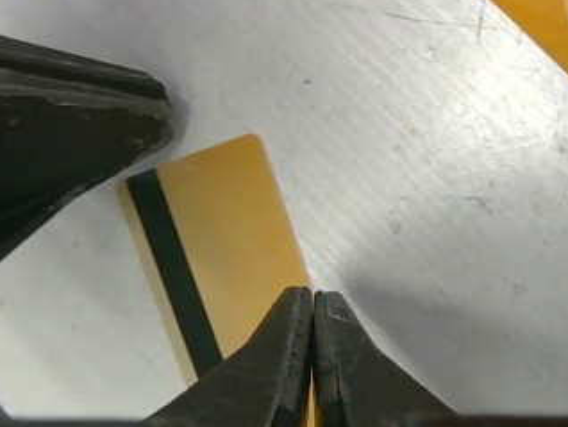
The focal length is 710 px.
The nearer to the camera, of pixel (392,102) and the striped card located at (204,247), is pixel (392,102).
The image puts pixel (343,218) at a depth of 0.156 m.
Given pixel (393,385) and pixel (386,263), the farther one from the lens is pixel (386,263).
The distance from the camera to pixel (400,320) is 0.155 m.
